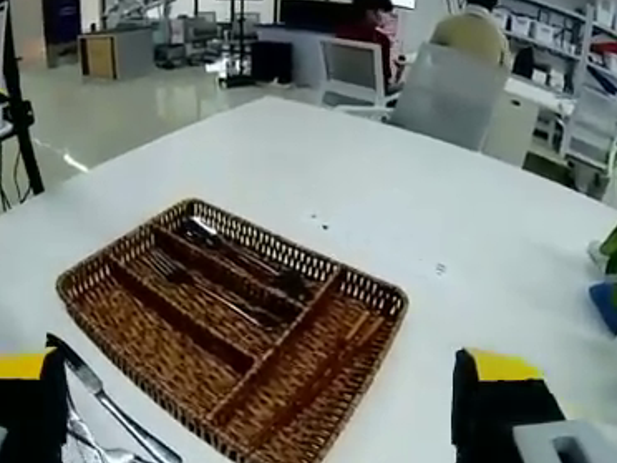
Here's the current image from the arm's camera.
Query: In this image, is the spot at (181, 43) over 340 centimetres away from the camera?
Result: yep
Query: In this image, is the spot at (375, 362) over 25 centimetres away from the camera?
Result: yep
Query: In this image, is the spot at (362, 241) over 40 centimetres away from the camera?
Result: yep
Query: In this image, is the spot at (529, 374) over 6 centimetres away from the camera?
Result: yep
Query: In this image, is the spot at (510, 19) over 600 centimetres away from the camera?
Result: nope
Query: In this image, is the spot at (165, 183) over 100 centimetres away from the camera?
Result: nope
